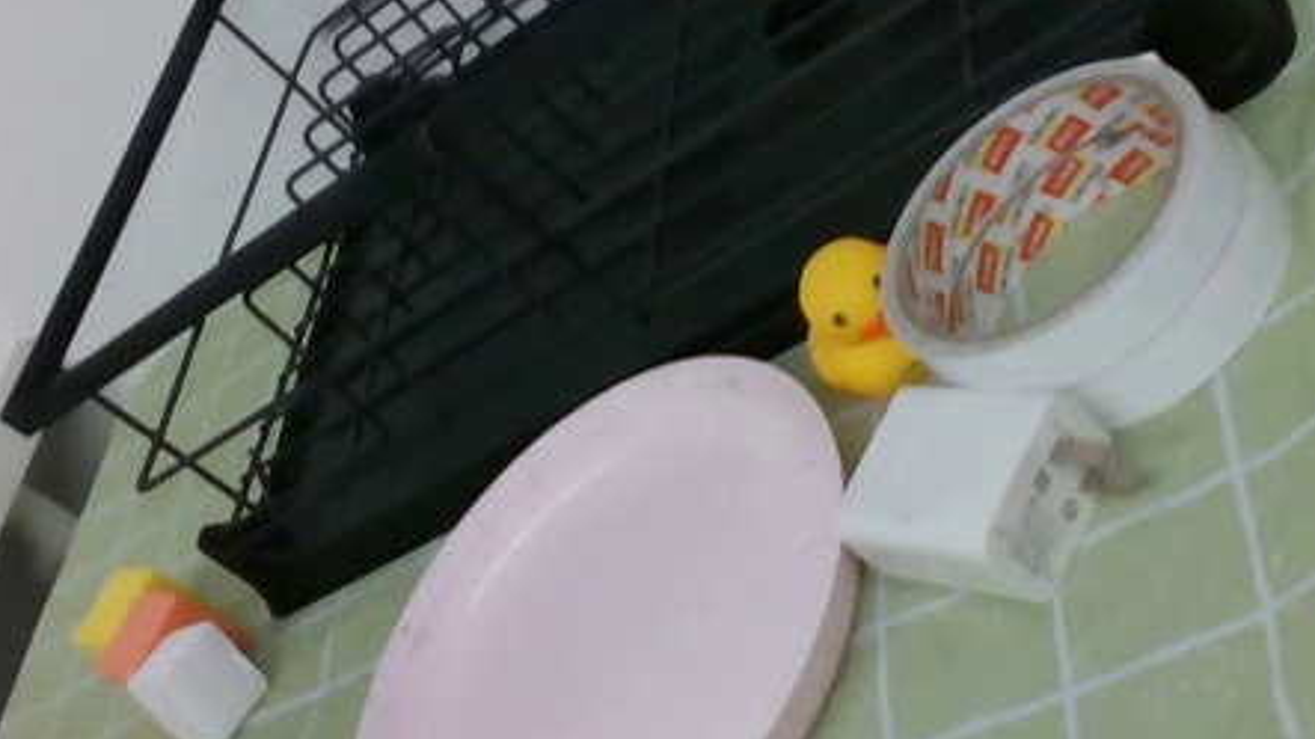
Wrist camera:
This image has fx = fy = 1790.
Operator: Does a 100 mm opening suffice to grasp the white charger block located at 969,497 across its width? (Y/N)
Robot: Y
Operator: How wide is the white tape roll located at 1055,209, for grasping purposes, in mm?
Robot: My estimate is 87 mm.
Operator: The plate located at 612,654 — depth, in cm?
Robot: 49.5 cm.
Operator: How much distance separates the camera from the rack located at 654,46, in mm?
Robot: The depth is 666 mm.
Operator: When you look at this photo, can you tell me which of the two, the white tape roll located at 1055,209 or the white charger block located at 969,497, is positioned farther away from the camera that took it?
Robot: The white tape roll.
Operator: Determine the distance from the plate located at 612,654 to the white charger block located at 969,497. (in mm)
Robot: Close to 132 mm.
